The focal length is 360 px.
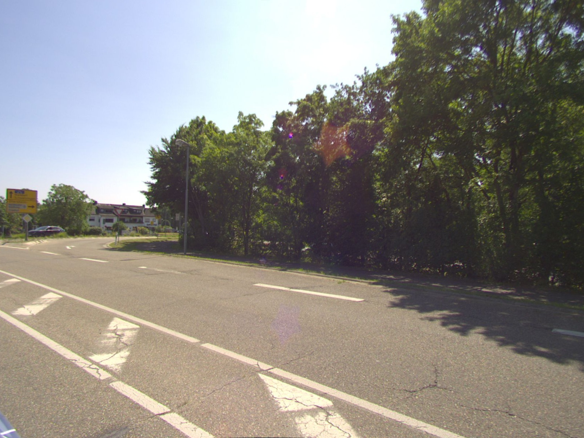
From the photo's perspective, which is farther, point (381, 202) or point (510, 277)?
point (381, 202)

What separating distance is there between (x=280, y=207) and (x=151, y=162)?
50.7ft

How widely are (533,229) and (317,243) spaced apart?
9224 millimetres

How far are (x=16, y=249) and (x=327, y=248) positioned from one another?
808 inches

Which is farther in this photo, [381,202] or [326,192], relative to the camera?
[326,192]

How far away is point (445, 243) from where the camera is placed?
538 inches

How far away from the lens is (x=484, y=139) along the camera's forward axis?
9.94m

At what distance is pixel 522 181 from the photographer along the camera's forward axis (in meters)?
11.9

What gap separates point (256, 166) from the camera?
24065 mm

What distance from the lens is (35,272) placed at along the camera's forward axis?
11571 mm

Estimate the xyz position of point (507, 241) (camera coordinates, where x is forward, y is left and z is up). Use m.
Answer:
(12.57, -7.12, -0.72)

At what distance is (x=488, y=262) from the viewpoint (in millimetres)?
12776

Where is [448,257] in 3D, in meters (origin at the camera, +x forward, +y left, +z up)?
(13.62, -5.65, -1.35)

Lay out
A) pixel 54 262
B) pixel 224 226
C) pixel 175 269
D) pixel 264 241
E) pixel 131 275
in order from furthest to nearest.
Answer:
pixel 224 226, pixel 264 241, pixel 54 262, pixel 175 269, pixel 131 275

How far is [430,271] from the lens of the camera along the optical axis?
16090mm

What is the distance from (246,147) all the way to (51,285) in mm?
17051

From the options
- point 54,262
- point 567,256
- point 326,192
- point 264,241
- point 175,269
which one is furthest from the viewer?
point 264,241

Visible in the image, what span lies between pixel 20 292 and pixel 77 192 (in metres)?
78.1

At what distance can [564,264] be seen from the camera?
1179 centimetres

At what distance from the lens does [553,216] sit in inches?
474

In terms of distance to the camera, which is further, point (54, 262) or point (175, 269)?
point (54, 262)

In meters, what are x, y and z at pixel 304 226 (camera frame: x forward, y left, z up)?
(20.39, -0.67, -0.39)

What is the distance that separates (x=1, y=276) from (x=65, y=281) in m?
2.95
